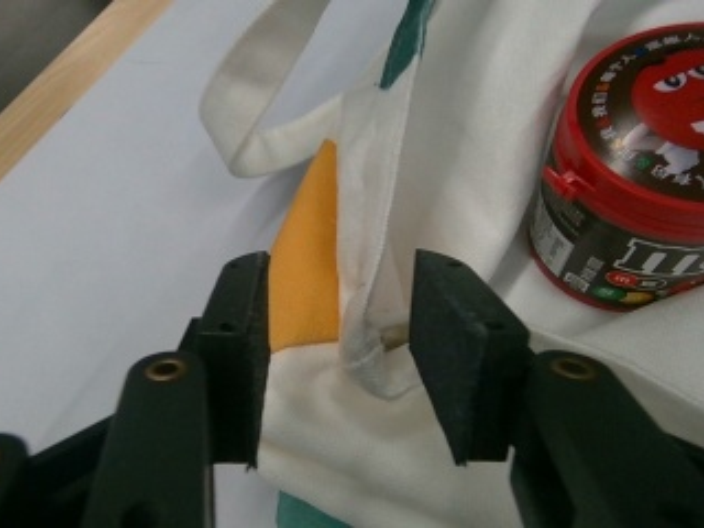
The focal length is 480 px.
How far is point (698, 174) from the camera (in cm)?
11.7
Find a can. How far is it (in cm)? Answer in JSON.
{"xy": [643, 225], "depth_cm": 12.7}
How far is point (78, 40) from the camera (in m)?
0.391
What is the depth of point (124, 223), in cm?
26.1
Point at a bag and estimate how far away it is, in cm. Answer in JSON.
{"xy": [423, 141], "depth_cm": 17.7}
